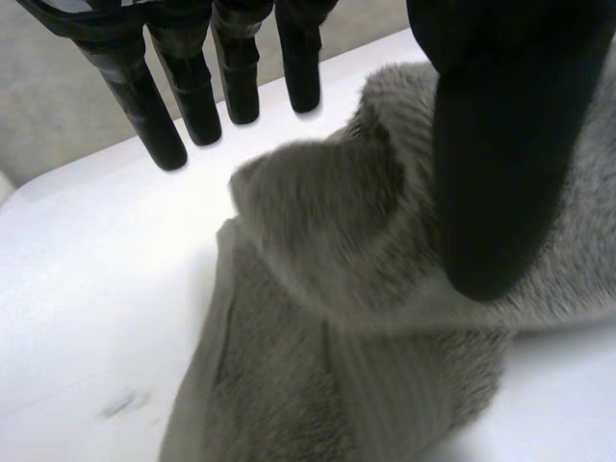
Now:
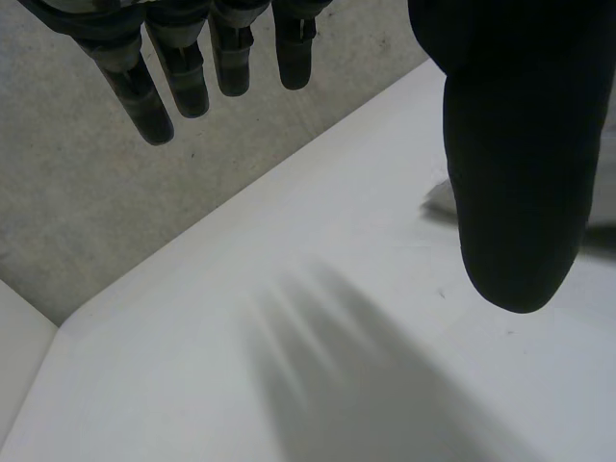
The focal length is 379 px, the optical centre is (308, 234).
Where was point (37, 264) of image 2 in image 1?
[1, 119]
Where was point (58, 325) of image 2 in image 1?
[16, 186]
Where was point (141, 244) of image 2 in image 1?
[112, 128]
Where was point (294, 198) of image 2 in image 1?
[267, 119]
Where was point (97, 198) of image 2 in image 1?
[74, 68]
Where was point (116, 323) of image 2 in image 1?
[68, 197]
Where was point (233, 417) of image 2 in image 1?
[133, 297]
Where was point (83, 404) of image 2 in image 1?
[15, 260]
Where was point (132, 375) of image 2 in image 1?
[65, 245]
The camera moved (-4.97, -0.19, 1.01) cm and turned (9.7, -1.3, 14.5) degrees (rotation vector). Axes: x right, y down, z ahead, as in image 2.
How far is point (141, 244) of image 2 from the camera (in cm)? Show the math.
Match in image 1: (112, 128)
Lens distortion: small
Without the rotation = (112, 128) rotated by (-9.7, 1.3, -14.5) degrees = (115, 244)
Disparity in x = 115 − 141 = -26 px
Pixels from centre = 115 − 308 = -193 px
Depth = (focal length × move right − pixels from centre × move ahead) ÷ disparity = (379 × (-4.97) − (-193) × 1.01) ÷ (-26) = (-1883.63 − (-194.93)) ÷ (-26) = -1688.7 ÷ (-26) = 65.0 cm
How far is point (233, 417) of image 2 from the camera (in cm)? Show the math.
Match in image 1: (133, 297)
Lens distortion: small
Without the rotation = (133, 297) rotated by (-9.7, 1.3, -14.5) degrees = (165, 407)
Disparity in x = 165 − 233 = -68 px
Pixels from centre = 165 − 308 = -143 px
Depth = (focal length × move right − pixels from centre × move ahead) ÷ disparity = (379 × (-4.97) − (-143) × 1.01) ÷ (-68) = (-1883.63 − (-144.43)) ÷ (-68) = -1739.2 ÷ (-68) = 25.6 cm
